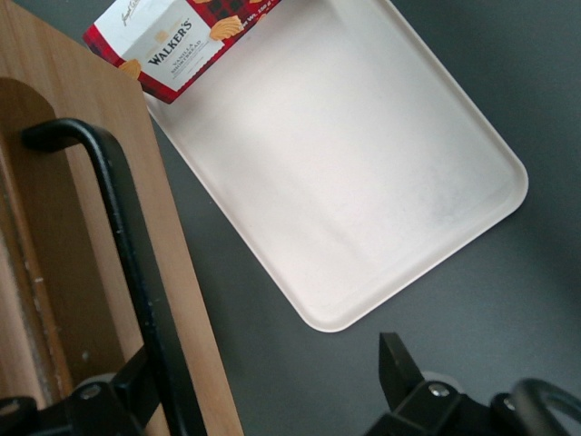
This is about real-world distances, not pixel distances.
The spot at (536, 75) lies at a distance from the spot at (120, 88) of about 14.5 inches.
The distance between the lens and the spot at (31, 80) is 5.8 inches.
The distance from the camera to the spot at (120, 88) comes out to 8.2 inches.
Measured from the camera, the spot at (244, 237) is 15.5 inches away.
